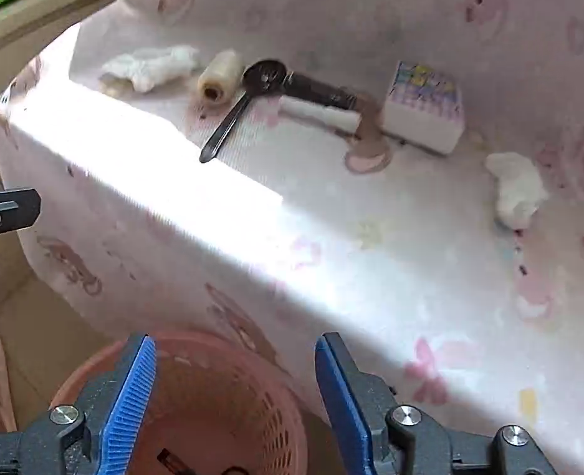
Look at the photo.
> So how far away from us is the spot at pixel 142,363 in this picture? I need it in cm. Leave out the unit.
9.9
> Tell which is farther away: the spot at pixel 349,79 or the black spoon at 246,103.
spot at pixel 349,79
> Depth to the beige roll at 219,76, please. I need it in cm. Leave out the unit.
22.7
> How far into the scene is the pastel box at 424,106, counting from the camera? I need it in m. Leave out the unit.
0.218
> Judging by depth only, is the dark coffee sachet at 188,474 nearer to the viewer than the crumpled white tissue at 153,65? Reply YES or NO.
NO
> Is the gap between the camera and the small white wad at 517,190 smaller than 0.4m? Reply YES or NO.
YES
